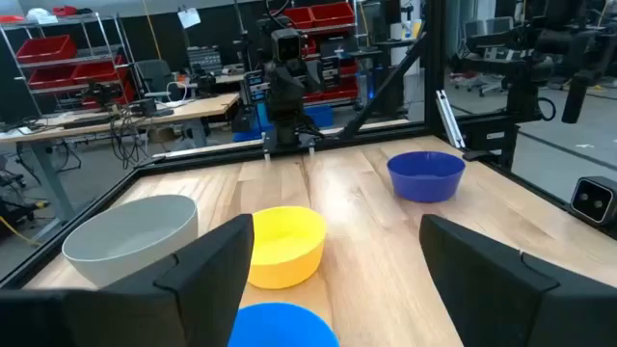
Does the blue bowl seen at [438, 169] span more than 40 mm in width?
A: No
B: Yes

B

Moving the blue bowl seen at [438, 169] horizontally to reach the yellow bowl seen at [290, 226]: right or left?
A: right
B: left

B

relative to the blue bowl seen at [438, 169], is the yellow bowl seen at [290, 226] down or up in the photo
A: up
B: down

B

